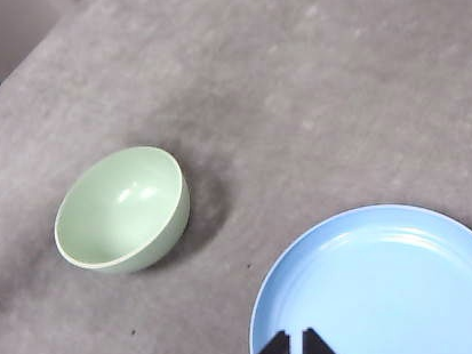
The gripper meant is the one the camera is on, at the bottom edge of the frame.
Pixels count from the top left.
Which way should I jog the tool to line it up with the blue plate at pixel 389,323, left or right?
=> Right
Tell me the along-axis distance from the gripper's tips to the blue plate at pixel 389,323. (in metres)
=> 0.242 m
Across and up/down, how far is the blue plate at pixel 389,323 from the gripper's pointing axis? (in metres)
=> Right by 0.074 m; down by 0.146 m
